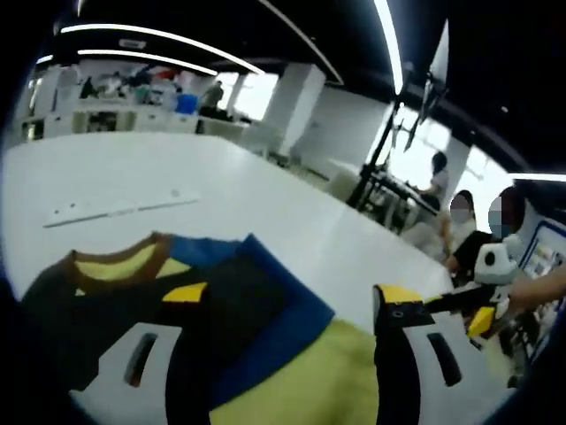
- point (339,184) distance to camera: 2.04 m
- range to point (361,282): 0.26 m
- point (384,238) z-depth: 0.46 m
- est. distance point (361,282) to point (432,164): 2.15 m
